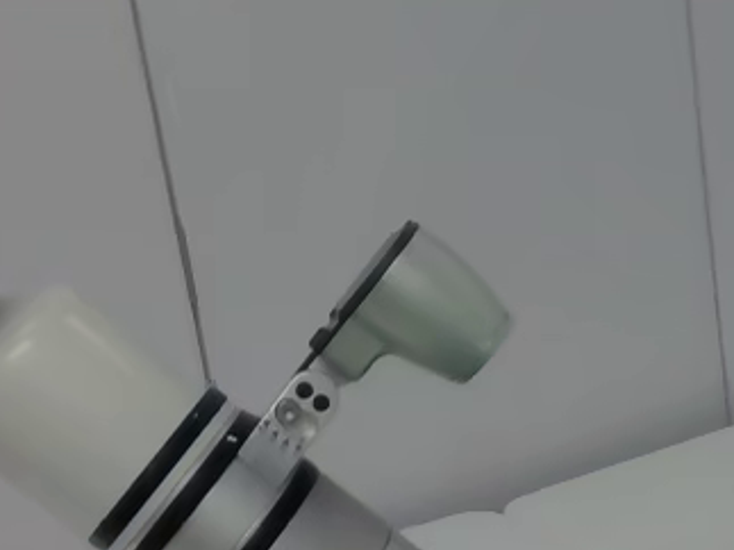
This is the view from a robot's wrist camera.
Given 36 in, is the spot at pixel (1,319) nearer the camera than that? Yep
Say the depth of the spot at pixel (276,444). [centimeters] 43.1 cm
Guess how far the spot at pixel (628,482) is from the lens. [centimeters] 92.0 cm
